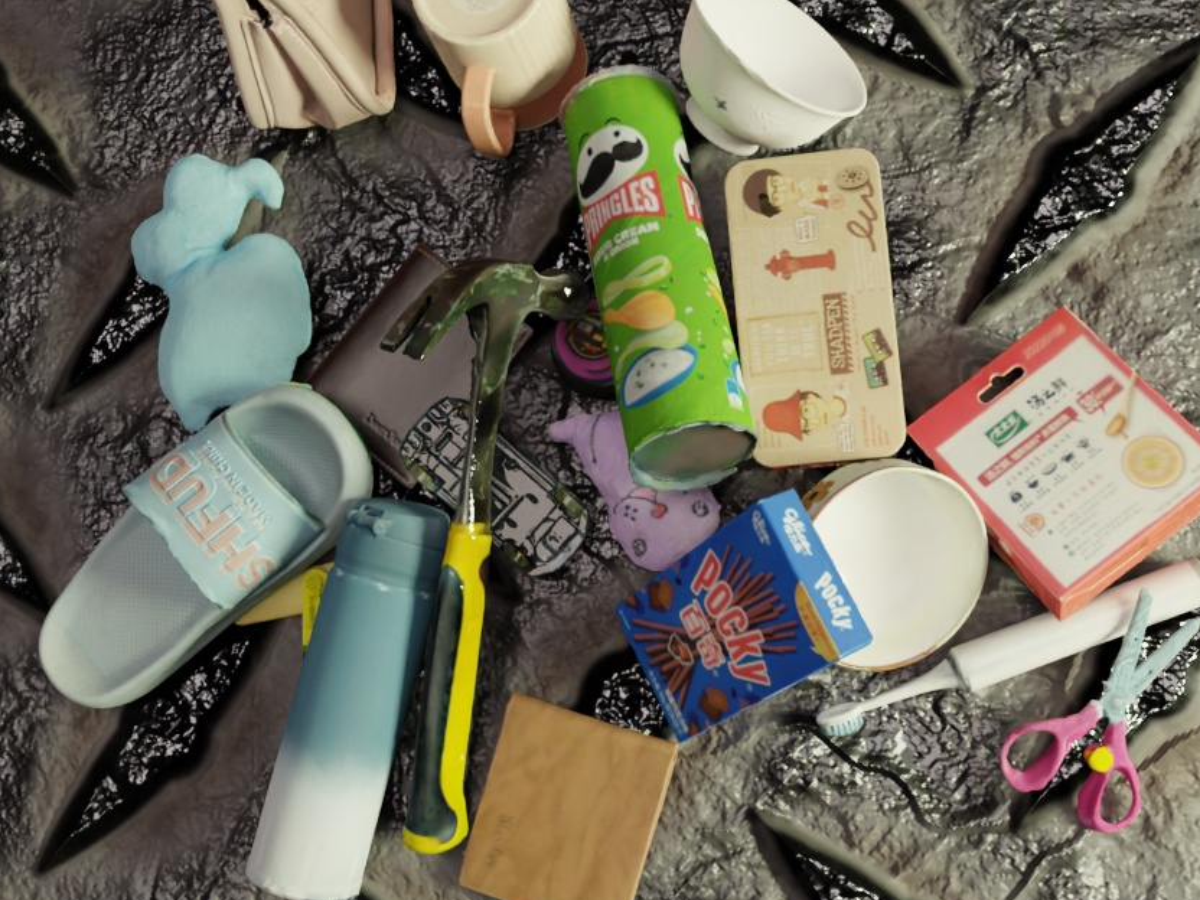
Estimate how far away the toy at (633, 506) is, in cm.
75.2
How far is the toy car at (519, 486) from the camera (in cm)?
76.5
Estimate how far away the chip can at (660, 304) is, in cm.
72.6
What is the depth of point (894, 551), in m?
0.676
